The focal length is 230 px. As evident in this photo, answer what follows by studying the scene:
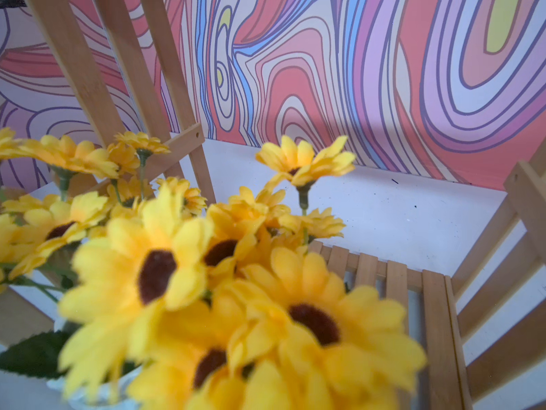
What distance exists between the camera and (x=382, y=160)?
46.9 cm

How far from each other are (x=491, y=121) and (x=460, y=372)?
14.61 inches

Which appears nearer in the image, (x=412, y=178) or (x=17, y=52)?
(x=412, y=178)

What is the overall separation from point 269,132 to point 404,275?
0.415 meters

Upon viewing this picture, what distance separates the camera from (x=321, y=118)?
483mm

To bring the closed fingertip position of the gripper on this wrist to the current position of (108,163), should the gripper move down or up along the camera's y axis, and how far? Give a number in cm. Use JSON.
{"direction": "up", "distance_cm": 7.2}

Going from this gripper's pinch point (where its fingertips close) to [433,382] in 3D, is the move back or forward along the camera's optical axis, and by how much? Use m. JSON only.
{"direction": "forward", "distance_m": 0.079}

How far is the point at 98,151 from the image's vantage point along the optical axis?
0.423 feet

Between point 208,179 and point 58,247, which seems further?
point 208,179

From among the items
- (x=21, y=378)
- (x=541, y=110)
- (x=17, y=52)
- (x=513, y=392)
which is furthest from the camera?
(x=17, y=52)

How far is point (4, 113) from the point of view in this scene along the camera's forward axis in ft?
1.453

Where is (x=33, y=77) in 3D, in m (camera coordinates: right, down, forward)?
(-0.486, -0.242, 0.469)

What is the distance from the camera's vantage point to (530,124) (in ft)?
1.132

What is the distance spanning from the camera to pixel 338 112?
462mm

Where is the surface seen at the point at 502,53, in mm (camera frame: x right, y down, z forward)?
(328, -201, 323)

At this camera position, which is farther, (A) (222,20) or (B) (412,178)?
(A) (222,20)

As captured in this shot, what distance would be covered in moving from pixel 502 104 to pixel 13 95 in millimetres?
866

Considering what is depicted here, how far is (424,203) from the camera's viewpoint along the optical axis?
0.359m

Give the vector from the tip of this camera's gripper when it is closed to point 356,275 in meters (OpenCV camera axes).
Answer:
(0.092, 0.024, 0.164)

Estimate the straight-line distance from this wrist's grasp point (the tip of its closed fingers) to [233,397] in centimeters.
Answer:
4.9

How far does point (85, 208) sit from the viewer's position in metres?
0.109

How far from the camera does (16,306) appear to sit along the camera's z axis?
14.4cm

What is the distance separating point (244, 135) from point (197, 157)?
1.105 feet

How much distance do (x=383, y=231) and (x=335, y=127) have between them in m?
0.245

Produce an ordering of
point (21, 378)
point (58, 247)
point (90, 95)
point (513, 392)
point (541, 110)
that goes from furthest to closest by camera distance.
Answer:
1. point (541, 110)
2. point (21, 378)
3. point (513, 392)
4. point (90, 95)
5. point (58, 247)

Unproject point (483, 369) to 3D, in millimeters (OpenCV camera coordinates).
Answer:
(148, 108, 160)

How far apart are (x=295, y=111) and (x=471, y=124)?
316 mm
